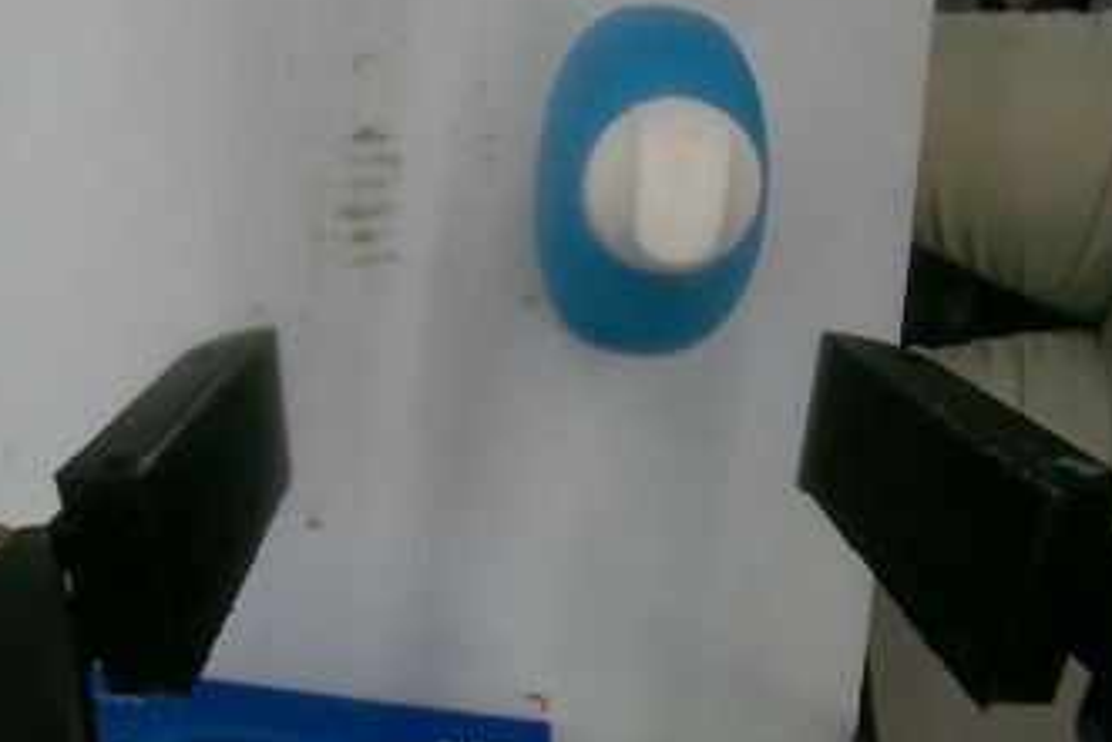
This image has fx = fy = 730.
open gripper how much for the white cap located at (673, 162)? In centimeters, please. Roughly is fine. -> 3cm
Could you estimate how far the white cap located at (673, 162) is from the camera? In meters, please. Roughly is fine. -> 0.13m
